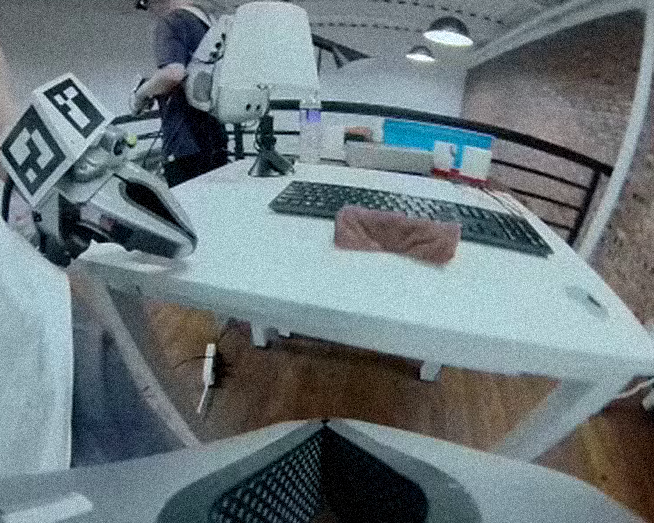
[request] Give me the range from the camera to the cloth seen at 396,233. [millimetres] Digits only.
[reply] 310
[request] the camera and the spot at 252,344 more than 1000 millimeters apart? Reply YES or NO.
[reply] YES.
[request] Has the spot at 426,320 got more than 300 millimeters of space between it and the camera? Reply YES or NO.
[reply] NO.
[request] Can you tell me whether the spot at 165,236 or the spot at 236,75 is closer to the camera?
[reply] spot at 165,236
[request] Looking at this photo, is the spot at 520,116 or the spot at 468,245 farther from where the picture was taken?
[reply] spot at 520,116
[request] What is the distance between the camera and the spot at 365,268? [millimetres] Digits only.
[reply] 281
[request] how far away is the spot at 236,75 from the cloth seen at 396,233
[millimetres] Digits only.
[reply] 458
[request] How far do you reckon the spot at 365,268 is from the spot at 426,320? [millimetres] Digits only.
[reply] 88
